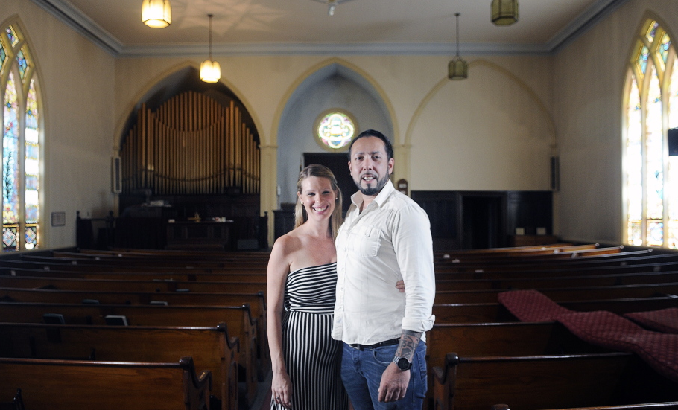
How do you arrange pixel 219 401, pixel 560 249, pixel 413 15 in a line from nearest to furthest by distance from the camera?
pixel 219 401 → pixel 560 249 → pixel 413 15

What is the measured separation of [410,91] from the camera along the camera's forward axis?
37.0 ft

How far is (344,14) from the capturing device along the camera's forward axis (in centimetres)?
933

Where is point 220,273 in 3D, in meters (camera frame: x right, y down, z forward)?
(-1.12, 0.65, 4.83)

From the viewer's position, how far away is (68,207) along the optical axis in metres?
9.36

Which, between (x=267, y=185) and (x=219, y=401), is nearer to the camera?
(x=219, y=401)

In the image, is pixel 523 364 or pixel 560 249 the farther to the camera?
pixel 560 249

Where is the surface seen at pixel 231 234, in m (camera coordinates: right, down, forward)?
(-2.15, 0.58, 10.22)

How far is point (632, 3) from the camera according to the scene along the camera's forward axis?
8216mm

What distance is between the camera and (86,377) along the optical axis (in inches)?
78.9

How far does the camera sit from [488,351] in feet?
8.50

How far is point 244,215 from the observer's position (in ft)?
37.3

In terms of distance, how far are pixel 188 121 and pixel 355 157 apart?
10584 millimetres

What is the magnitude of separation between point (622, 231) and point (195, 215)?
26.0 feet

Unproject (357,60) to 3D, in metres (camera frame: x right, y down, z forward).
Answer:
(0.40, -3.17, 11.22)

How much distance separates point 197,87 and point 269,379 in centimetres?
970

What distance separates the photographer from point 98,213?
1055 centimetres

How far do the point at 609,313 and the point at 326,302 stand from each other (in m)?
1.62

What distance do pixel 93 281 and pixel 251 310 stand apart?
1.56m

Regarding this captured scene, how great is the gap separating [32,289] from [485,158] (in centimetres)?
951

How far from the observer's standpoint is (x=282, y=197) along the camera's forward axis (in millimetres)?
12088

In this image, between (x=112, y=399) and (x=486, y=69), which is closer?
(x=112, y=399)

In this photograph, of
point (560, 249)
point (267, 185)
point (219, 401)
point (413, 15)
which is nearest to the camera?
point (219, 401)
